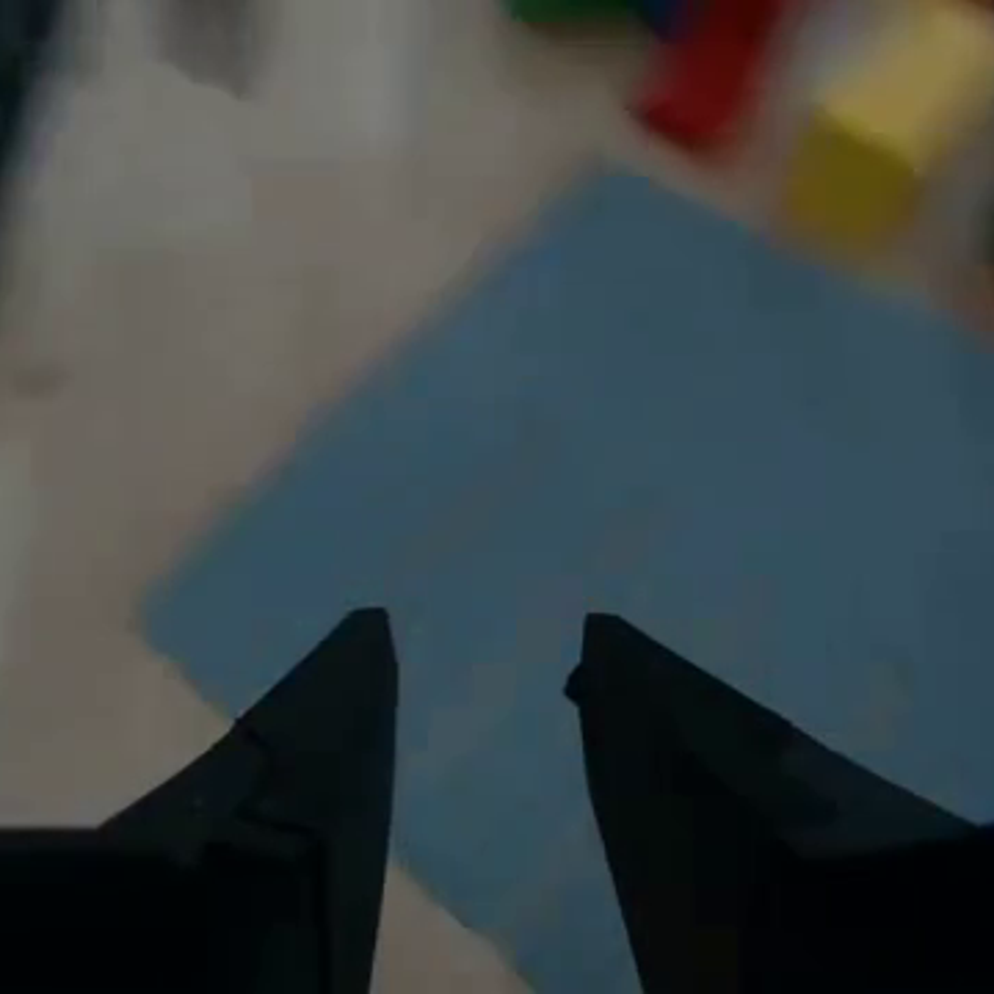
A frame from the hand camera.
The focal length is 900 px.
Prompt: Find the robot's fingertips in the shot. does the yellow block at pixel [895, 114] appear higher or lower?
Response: In the shot, the yellow block at pixel [895, 114] appears higher than the robot's fingertips.

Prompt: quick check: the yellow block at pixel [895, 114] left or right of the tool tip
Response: Looks like right.

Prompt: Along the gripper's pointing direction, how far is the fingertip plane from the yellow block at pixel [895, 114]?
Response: I'd say 5.9 in.

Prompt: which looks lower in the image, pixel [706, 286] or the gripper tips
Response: The gripper tips are lower in the image.

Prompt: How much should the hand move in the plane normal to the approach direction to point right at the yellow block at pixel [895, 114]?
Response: Move the gripper 4.6 in to the right and 2.7 in up.

